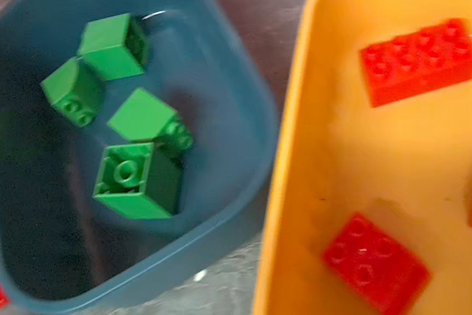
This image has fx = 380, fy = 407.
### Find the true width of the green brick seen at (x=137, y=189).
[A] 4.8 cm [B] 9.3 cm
A

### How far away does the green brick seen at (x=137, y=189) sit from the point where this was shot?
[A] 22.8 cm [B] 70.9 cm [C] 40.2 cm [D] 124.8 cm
A

